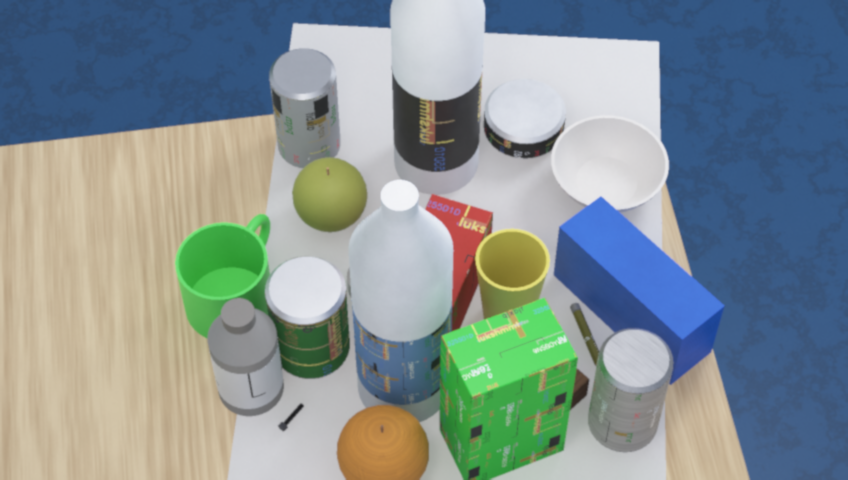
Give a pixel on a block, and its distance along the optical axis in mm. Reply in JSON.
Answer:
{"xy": [635, 284], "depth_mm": 1550}

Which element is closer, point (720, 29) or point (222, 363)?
point (222, 363)

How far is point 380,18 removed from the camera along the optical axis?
3.02 meters

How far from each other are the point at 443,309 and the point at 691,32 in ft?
5.57

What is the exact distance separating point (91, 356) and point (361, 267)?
365 mm

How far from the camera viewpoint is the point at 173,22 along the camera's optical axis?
3017 mm

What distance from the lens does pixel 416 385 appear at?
1.50 m

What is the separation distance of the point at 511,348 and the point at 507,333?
0.049 feet

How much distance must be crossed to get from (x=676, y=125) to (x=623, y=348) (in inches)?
57.85

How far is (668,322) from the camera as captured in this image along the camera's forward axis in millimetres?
1527

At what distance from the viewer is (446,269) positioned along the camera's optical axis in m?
1.38

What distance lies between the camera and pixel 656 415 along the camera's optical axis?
1504 millimetres

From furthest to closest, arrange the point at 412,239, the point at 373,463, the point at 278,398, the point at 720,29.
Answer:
the point at 720,29 > the point at 278,398 > the point at 373,463 > the point at 412,239

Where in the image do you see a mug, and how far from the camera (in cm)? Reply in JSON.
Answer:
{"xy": [222, 269], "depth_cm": 165.7}

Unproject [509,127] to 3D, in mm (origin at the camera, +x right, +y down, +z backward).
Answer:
(88, -116, -1717)

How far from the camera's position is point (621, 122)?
172.1cm

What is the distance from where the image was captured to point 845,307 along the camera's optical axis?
2680 mm

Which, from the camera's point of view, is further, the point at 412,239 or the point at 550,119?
the point at 550,119

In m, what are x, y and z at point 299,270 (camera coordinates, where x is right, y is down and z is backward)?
(-0.114, 0.028, -1.530)
